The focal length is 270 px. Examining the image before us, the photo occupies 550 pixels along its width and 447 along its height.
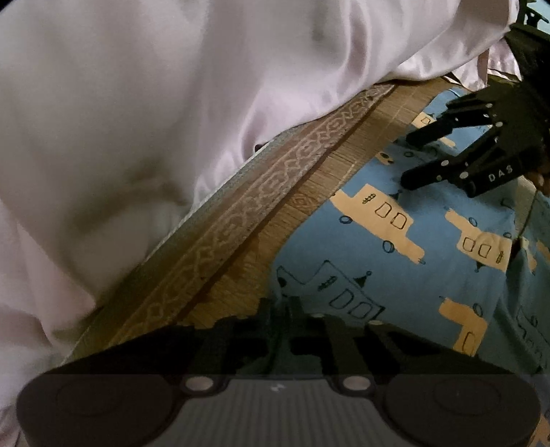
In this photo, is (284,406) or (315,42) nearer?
(284,406)

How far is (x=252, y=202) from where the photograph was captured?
0.203 metres

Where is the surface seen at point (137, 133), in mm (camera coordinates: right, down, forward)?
(-61, -41, 105)

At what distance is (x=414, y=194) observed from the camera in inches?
8.27

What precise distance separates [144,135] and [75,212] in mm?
48

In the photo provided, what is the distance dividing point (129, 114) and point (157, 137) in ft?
0.081

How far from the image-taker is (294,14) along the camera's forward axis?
170mm

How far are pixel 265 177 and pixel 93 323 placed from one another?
0.570 ft

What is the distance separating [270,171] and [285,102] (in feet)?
0.263

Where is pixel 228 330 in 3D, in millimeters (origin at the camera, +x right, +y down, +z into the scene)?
(-16, 37, 88)

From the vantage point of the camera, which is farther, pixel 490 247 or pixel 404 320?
pixel 490 247

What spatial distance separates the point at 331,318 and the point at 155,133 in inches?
4.47

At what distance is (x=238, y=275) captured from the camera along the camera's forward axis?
16.9cm

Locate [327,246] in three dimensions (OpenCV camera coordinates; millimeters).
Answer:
(35, 16, 182)

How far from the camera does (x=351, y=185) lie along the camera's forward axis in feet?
0.704

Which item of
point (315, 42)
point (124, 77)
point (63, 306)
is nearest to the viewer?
point (124, 77)

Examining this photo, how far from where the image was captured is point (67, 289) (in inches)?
4.61

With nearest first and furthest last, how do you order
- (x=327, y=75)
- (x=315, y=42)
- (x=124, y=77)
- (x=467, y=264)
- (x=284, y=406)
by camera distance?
(x=284, y=406) → (x=124, y=77) → (x=467, y=264) → (x=315, y=42) → (x=327, y=75)

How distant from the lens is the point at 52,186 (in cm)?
8.1

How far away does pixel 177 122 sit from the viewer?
0.409 feet

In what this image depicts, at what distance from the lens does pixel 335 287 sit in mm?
165

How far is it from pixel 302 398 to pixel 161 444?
0.108 ft

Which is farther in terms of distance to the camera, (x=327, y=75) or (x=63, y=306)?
(x=327, y=75)
